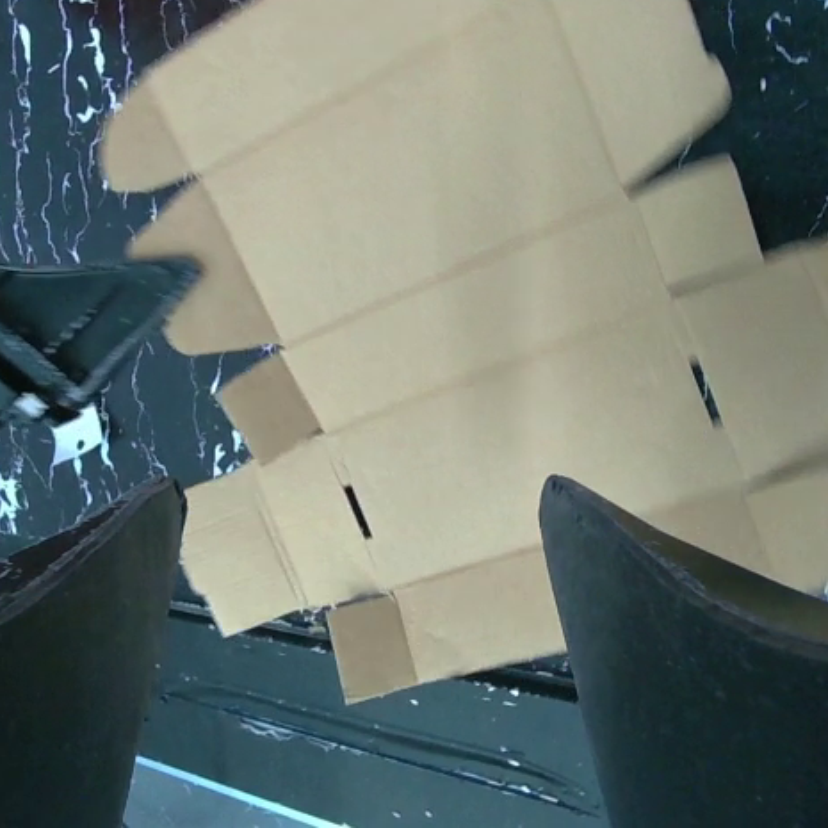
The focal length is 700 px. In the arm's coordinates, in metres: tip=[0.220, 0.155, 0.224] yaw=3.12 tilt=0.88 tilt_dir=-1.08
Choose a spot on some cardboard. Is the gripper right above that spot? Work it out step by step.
Cardboard: pixel (419, 209)
Going straight down, the gripper lands at: (587, 402)
Error right in the image ≈ -0.068 m
Error up in the image ≈ 0.085 m
Image right, in the arm's axes = (cos(yaw), sin(yaw)) = (cos(3.12), sin(3.12)) = (-1.000, 0.022)
Image up, in the arm's axes = (-sin(yaw), cos(yaw)) = (-0.022, -1.000)
Move = error right × image right + error up × image up = -0.068 × (-1.000, 0.022) + 0.085 × (-0.022, -1.000) = (0.066, -0.086) m
New position = tip + move = (0.220, 0.155) + (0.066, -0.086) = (0.286, 0.069) m
Distance to move = √(0.066² + (-0.086)²) = 0.108 m
Lined up (within 0.02 m)? 0.108 ≥ 0.02, so no
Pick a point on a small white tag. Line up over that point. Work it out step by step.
Small white tag: pixel (82, 435)
Going straight down, the gripper lands at: (587, 402)
Error right in the image ≈ -0.357 m
Error up in the image ≈ -0.046 m
Image right, in the arm's axes = (cos(yaw), sin(yaw)) = (cos(3.12), sin(3.12)) = (-1.000, 0.022)
Image up, in the arm's axes = (-sin(yaw), cos(yaw)) = (-0.022, -1.000)
Move = error right × image right + error up × image up = -0.357 × (-1.000, 0.022) + (-0.046) × (-0.022, -1.000) = (0.358, 0.038) m
New position = tip + move = (0.220, 0.155) + (0.358, 0.038) = (0.578, 0.193) m
Distance to move = √(0.358² + 0.038²) = 0.360 m
Lined up before moving (within 0.02 m)? 0.360 ≥ 0.02, so no
